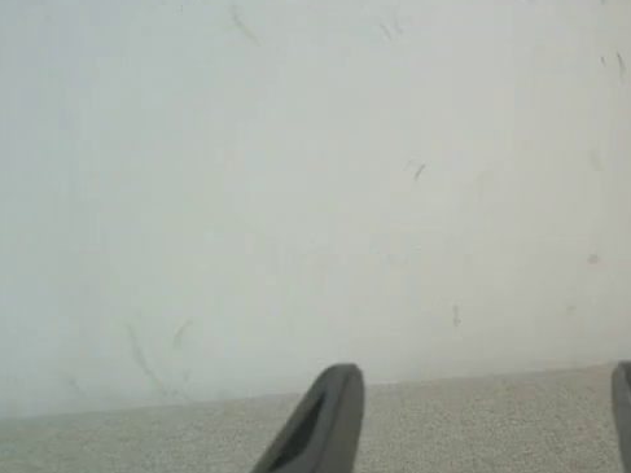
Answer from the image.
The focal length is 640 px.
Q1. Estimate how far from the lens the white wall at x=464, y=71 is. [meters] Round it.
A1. Estimated at 0.48 m.

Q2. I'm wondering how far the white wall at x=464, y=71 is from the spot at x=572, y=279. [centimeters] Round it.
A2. About 20 cm, straight-line.

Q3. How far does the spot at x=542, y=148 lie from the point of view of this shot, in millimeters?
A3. Depth: 495 mm.

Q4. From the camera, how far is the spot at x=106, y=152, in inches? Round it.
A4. It's roughly 20 in from the lens.

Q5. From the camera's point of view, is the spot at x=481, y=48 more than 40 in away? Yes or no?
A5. No

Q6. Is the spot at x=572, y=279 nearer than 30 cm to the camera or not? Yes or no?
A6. No

